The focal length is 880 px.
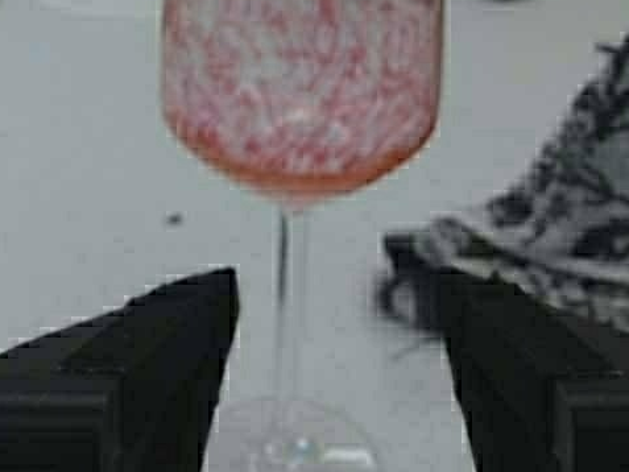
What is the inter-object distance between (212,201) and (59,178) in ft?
0.305

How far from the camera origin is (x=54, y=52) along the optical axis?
710mm

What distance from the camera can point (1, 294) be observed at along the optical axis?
0.399m

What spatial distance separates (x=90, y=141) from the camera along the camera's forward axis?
0.553 meters

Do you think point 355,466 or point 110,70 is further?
point 110,70

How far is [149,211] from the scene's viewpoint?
47.4 centimetres

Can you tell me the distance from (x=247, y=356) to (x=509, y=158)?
260 millimetres

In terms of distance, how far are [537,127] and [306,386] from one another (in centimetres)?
32.7

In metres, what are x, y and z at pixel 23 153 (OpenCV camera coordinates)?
(-0.176, -0.050, 0.535)

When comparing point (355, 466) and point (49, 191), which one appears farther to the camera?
point (49, 191)

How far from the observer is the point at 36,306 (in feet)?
1.285

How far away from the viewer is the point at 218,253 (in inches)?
17.16

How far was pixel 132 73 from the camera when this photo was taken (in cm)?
67.1

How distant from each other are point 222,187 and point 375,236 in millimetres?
100

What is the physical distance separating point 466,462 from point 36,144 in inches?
14.01

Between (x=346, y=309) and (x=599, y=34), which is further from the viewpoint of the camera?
(x=599, y=34)

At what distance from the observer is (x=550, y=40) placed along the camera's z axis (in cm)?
79.0

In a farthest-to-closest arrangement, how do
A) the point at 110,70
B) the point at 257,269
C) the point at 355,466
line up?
the point at 110,70 → the point at 257,269 → the point at 355,466

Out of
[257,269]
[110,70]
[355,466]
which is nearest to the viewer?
[355,466]

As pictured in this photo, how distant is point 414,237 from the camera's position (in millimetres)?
443

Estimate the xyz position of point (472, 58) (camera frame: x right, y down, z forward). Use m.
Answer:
(0.133, -0.150, 0.734)

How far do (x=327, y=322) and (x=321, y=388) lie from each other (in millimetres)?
46

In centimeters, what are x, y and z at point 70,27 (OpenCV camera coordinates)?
(-21.3, -18.3, 77.5)
